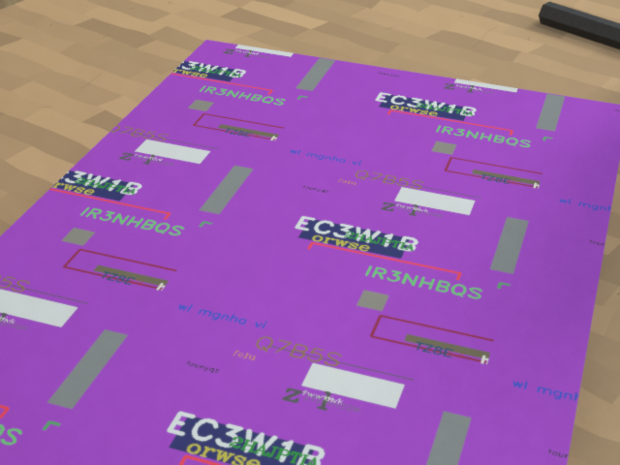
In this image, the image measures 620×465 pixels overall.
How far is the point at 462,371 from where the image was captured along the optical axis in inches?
8.91

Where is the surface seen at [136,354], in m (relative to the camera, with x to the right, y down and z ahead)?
(-0.039, 0.027, 0.229)

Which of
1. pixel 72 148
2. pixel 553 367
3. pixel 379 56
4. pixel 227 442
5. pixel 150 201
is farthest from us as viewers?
pixel 379 56

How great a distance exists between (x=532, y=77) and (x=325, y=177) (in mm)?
133

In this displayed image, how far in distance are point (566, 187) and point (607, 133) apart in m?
0.038

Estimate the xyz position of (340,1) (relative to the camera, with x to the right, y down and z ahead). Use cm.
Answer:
(1.3, -10.1, 45.0)

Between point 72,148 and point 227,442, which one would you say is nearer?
point 227,442

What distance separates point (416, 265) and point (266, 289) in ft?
0.126

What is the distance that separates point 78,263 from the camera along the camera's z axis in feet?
0.843

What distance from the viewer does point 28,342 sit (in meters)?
0.232

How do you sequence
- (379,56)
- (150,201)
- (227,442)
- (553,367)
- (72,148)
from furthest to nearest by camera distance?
(379,56) > (72,148) > (150,201) > (553,367) > (227,442)

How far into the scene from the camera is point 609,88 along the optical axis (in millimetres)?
384

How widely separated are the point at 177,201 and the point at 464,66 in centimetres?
16.0

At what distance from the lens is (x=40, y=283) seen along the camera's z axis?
0.250 meters

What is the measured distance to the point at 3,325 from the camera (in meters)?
0.237

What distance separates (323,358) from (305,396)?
0.042 feet

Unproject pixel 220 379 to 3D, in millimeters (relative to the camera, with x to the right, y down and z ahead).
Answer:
(-19, 32, 223)

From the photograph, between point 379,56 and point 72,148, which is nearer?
point 72,148

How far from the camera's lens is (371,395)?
0.219m

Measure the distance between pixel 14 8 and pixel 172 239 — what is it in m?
0.216

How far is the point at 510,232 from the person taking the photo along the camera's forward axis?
272 mm

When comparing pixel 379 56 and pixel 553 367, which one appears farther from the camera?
pixel 379 56

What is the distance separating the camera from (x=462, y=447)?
0.681 ft
